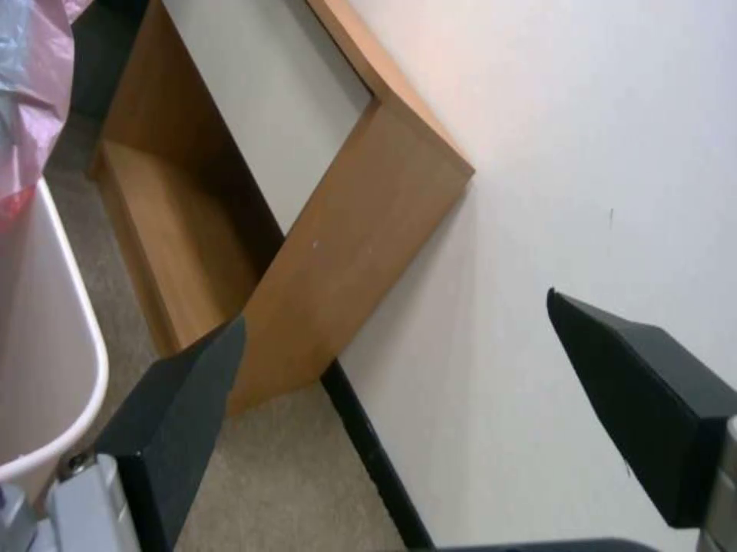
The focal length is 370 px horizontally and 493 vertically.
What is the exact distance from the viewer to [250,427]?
0.628 metres

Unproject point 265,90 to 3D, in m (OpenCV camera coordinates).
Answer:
(-0.119, -0.162, 0.428)

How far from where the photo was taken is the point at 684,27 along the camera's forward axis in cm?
49.8

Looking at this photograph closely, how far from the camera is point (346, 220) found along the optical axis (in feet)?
1.465

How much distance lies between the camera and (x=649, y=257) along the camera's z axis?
520 mm

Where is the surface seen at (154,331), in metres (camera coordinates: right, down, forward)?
(-0.324, 0.062, 0.563)

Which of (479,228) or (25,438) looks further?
(479,228)

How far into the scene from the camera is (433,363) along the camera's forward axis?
687mm

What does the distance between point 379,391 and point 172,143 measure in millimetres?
534

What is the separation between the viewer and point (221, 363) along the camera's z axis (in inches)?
4.37

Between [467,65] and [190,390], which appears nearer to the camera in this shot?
[190,390]

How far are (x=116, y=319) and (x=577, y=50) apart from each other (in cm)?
74.8

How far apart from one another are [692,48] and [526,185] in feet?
0.785

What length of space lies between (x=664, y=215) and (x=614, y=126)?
0.116 metres

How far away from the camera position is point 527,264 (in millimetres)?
601

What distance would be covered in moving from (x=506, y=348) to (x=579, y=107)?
302 millimetres

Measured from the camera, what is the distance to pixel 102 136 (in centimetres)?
61.4

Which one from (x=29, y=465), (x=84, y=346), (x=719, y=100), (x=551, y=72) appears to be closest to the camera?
(x=29, y=465)

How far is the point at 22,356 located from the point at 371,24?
68.3cm

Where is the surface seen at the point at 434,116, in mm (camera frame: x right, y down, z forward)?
(117, -213, 657)

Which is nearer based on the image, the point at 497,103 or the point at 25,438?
the point at 25,438

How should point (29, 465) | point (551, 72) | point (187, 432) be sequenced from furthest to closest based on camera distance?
point (551, 72), point (29, 465), point (187, 432)

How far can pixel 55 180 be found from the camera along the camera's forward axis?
0.594 metres
